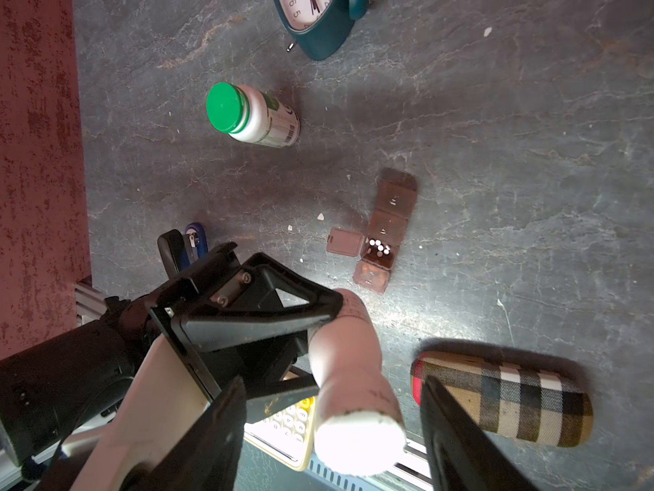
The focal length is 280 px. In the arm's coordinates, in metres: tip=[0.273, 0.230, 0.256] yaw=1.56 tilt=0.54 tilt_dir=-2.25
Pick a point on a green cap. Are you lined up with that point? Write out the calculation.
Green cap: pixel (226, 99)
Going straight down, the gripper lands at: (335, 383)
Error right in the image ≈ -0.159 m
Error up in the image ≈ 0.144 m
Image right, in the arm's axes = (cos(yaw), sin(yaw)) = (cos(1.56), sin(1.56)) = (0.011, 1.000)
Image up, in the arm's axes = (-sin(yaw), cos(yaw)) = (-1.000, 0.011)
Move = error right × image right + error up × image up = -0.159 × (0.011, 1.000) + 0.144 × (-1.000, 0.011) = (-0.146, -0.157) m
Target = tip + move = (0.273, 0.230) + (-0.146, -0.157) = (0.127, 0.073) m
Distance to move = √((-0.146)² + (-0.157)²) = 0.214 m
Lined up (within 0.02 m)? 0.214 ≥ 0.02, so no
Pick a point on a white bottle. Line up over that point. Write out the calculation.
White bottle: pixel (245, 113)
Going straight down, the gripper lands at: (335, 383)
Error right in the image ≈ -0.146 m
Error up in the image ≈ 0.134 m
Image right, in the arm's axes = (cos(yaw), sin(yaw)) = (cos(1.56), sin(1.56)) = (0.011, 1.000)
Image up, in the arm's axes = (-sin(yaw), cos(yaw)) = (-1.000, 0.011)
Move = error right × image right + error up × image up = -0.146 × (0.011, 1.000) + 0.134 × (-1.000, 0.011) = (-0.136, -0.145) m
Target = tip + move = (0.273, 0.230) + (-0.136, -0.145) = (0.137, 0.085) m
Distance to move = √((-0.136)² + (-0.145)²) = 0.199 m
Already lined up (within 0.02 m)? 0.199 ≥ 0.02, so no
